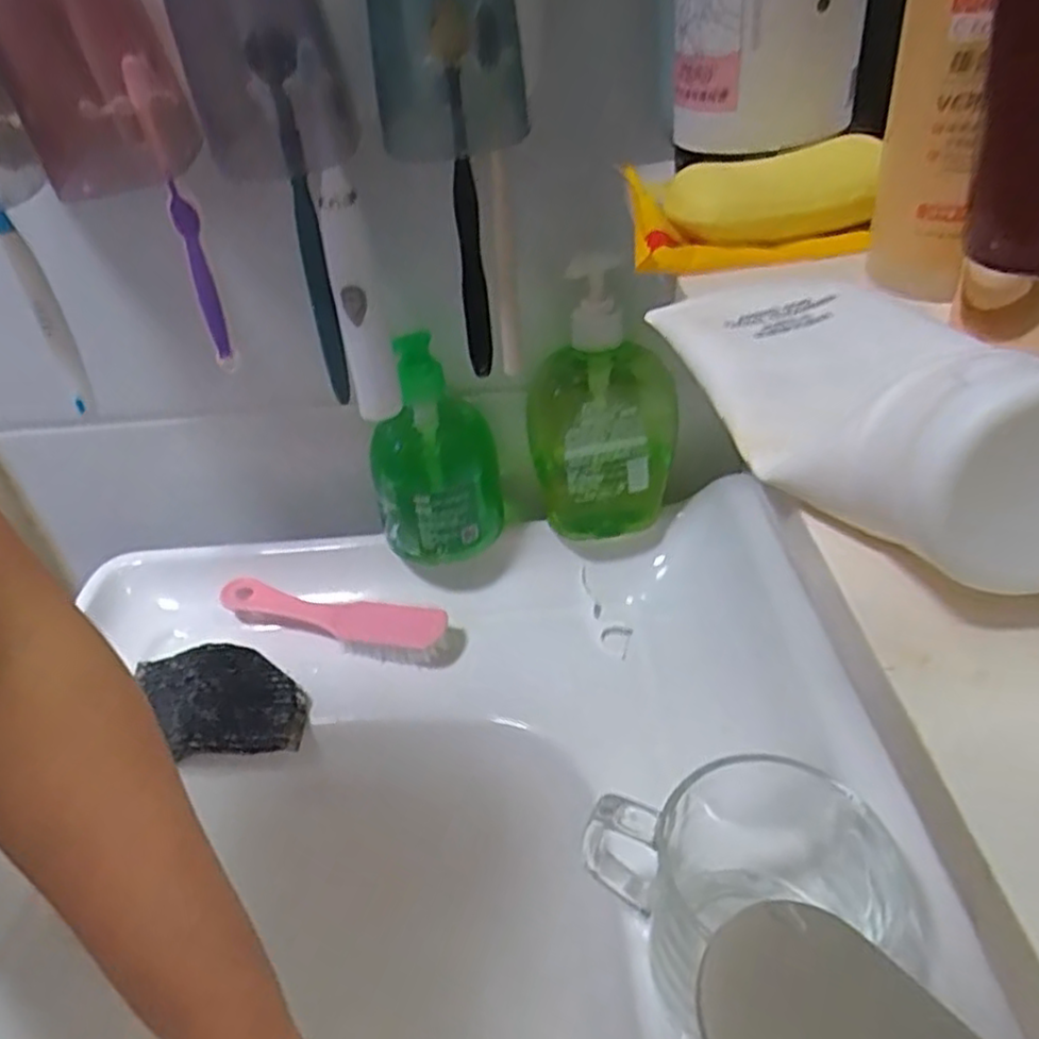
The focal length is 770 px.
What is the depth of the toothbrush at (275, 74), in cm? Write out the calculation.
Edges: (256, 31), (349, 404)
True size across the line of sight ≈ 19.4 cm
Size in pixels = √((349 − 256)² + (404 − 31)²) = 384 px
Depth = focal length × true size ÷ size in pixels = 770 × 19.4 ÷ 384 = 38.9 cm
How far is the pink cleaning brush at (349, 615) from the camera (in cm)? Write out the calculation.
Edges: (219, 598), (446, 635)
True size across the line of sight ≈ 15.5 cm
Size in pixels = √((446 − 219)² + (635 − 598)²) = 230 px
Depth = focal length × true size ÷ size in pixels = 770 × 15.5 ÷ 230 = 51.9 cm
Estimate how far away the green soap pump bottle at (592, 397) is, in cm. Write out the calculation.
Edges: (603, 253), (601, 539)
True size across the line of sight ≈ 18.5 cm
Size in pixels = √((603 − 601)² + (539 − 253)²) = 286 px
Depth = focal length × true size ÷ size in pixels = 770 × 18.5 ÷ 286 = 49.8 cm
